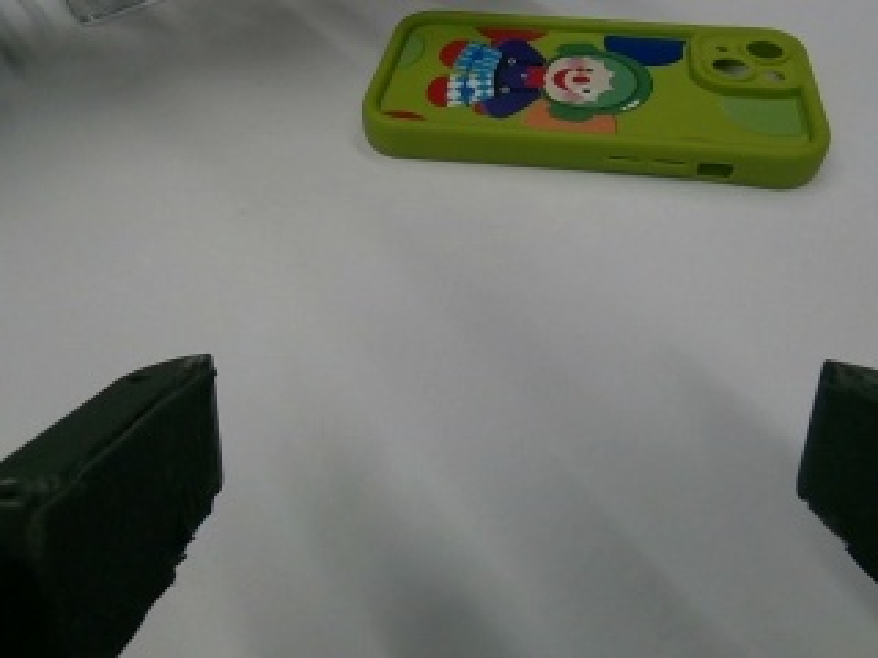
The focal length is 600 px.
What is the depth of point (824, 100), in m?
0.21
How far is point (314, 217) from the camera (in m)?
0.19
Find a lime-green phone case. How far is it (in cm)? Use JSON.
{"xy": [687, 102], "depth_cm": 19.8}
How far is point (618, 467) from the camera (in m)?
0.14
